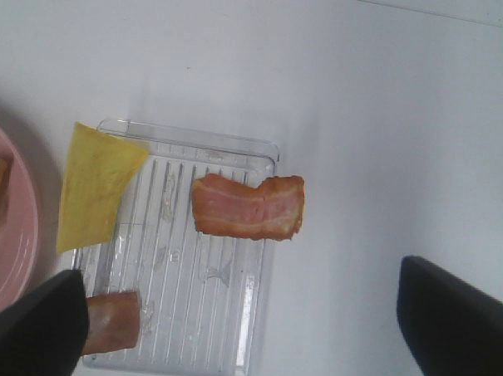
[request] Lateral avoidance of the plate @ (x=1, y=271): which direction should the gripper move?
[reply] Right
[request] With respect to the picture, does the cheese slice @ (x=102, y=162) head down or up to reach the plate @ (x=1, y=271)?
[reply] Down
[request] Which side of the plate @ (x=1, y=271) is the cheese slice @ (x=102, y=162) on in the image, left or right?
[reply] Right
[request] Would going 3 in forward take the gripper's fingertips beyond the cheese slice @ (x=102, y=162)? (Y/N)
[reply] N
[request] After the gripper moves 10 in in its pointing direction, are the fingertips beyond the point level with the plate @ (x=1, y=271)? (Y/N)
[reply] Y
